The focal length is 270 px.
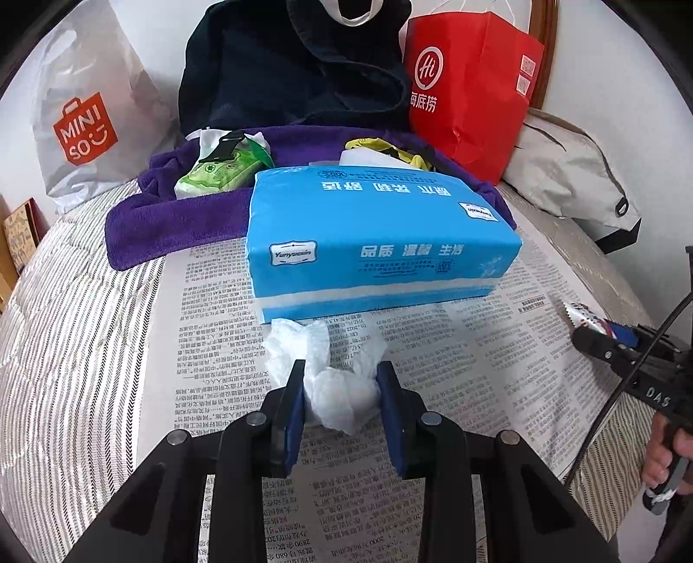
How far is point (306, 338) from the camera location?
0.128 meters

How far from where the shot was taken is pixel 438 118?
0.304 metres

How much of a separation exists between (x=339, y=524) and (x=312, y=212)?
0.137 metres

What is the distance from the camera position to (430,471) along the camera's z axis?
0.200 ft

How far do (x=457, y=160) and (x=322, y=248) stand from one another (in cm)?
31.9

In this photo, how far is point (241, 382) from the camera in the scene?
4.72 inches

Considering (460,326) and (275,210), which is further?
(460,326)

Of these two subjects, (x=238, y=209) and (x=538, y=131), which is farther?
(x=538, y=131)

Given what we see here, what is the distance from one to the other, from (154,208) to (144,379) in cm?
12.4

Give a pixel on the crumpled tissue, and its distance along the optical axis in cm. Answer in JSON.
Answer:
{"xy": [333, 381], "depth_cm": 10.4}

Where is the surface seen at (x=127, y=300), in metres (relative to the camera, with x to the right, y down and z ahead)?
(-0.154, 0.000, 0.144)

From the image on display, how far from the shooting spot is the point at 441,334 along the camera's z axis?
151 mm

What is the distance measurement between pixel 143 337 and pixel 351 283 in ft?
0.426

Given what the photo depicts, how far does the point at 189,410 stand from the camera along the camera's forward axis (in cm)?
10.4

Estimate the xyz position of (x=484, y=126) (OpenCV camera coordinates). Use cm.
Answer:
(19.5, -24.1, 27.0)

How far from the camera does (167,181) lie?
193mm

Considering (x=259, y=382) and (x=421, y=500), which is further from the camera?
(x=259, y=382)

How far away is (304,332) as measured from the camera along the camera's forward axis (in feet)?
0.427

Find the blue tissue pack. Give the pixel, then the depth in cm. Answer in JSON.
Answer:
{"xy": [381, 242], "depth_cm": 11.5}
